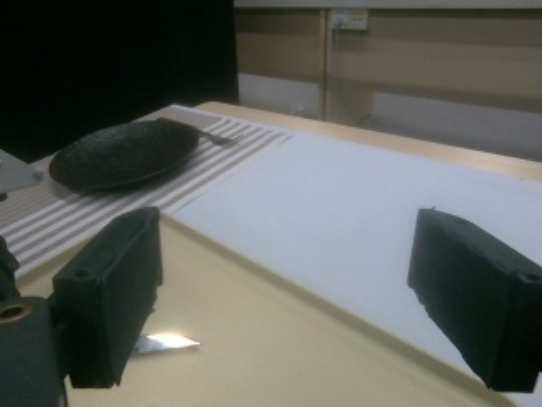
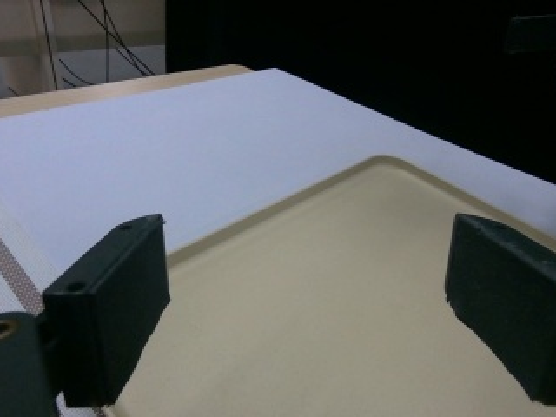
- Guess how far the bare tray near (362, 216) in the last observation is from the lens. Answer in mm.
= 363
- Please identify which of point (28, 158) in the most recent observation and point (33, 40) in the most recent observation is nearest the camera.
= point (28, 158) in the most recent observation
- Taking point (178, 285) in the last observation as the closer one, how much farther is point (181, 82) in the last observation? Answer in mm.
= 360
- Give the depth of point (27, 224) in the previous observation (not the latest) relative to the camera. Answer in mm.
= 414
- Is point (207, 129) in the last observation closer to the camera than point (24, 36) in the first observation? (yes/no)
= yes
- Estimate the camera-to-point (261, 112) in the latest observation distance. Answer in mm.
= 540
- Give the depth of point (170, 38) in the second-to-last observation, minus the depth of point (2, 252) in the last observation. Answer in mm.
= 733
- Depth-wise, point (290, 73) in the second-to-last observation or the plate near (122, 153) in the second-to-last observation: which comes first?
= plate near (122, 153) in the second-to-last observation
